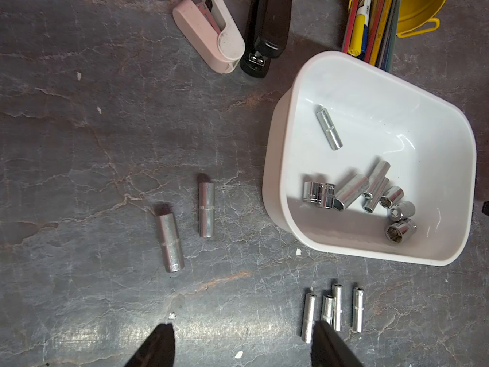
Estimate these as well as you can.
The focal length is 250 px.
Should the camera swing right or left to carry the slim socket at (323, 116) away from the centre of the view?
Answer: left
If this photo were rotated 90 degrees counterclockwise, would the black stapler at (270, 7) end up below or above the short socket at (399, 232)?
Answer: below
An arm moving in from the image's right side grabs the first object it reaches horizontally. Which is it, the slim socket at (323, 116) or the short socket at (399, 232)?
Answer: the short socket
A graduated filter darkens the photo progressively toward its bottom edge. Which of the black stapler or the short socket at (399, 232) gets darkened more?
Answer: the short socket
